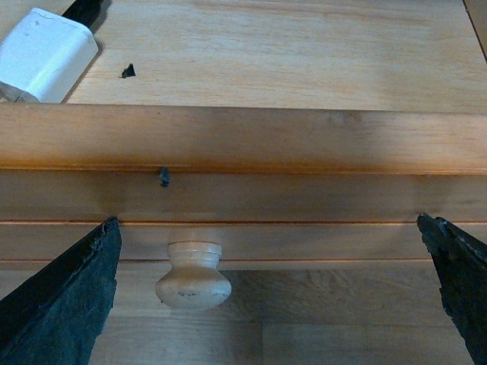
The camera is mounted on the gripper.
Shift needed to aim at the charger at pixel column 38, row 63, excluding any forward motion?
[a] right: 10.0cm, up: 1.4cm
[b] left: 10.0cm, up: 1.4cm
[b]
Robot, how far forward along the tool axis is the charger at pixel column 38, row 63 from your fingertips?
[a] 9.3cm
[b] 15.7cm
[a]
